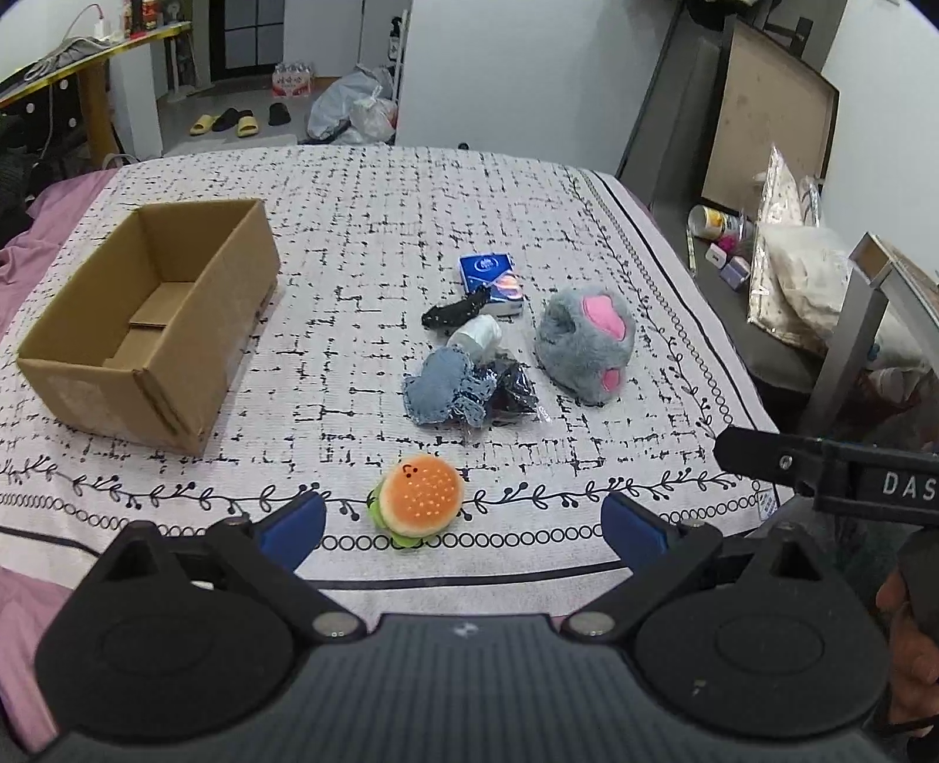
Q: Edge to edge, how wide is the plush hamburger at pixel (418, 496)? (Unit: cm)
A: Something like 5.8 centimeters.
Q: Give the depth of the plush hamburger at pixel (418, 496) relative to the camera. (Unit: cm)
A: Its depth is about 26.0 centimeters.
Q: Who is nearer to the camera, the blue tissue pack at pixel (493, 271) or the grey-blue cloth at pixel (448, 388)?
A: The grey-blue cloth is nearer the lens.
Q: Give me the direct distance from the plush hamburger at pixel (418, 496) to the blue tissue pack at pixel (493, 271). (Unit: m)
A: Around 0.257 meters, point to point.
